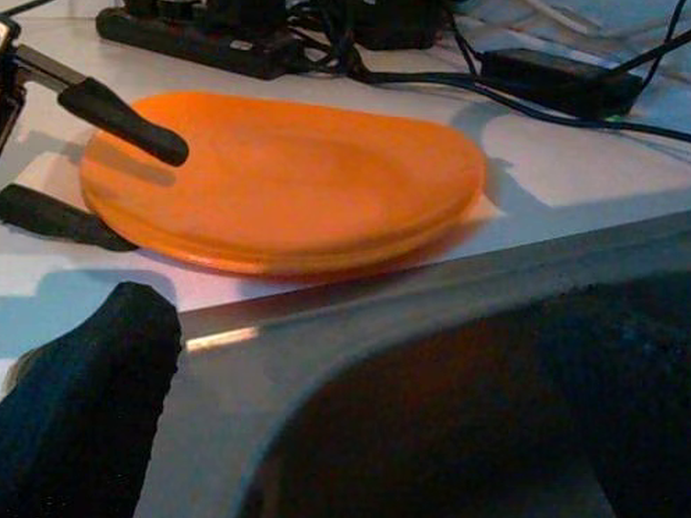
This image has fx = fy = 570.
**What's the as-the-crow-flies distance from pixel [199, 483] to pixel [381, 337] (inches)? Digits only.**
3.5

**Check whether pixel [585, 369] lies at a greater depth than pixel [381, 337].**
no

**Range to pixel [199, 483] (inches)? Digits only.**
5.5

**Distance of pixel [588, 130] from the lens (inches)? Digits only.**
17.9

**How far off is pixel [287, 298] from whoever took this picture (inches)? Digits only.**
8.6

